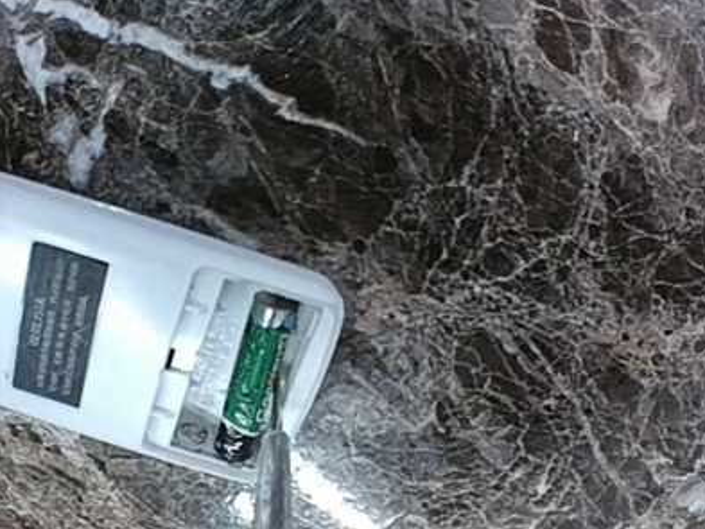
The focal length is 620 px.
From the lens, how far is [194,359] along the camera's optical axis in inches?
5.05

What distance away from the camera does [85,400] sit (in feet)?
0.412

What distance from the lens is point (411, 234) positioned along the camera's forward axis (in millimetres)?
143

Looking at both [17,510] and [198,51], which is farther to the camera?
[17,510]

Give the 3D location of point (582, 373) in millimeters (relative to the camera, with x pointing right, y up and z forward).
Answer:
(59, -27, 148)

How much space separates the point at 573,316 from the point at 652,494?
0.061 meters

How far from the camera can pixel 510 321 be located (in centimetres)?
14.6

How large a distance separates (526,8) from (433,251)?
6.2cm

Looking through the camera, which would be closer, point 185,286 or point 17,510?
point 185,286

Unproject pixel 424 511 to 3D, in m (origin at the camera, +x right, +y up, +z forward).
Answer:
(0.021, -0.066, 0.155)

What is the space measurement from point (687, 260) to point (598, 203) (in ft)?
0.097

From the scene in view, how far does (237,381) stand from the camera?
0.431 feet

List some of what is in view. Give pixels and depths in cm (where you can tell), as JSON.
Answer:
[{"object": "clear-handled screwdriver", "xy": [271, 526]}, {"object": "battery", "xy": [250, 379], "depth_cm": 13.1}]

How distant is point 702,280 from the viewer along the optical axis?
143 millimetres

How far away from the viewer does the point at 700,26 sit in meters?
0.132

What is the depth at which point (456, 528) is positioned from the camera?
0.156 metres

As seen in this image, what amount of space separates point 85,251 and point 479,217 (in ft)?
0.288
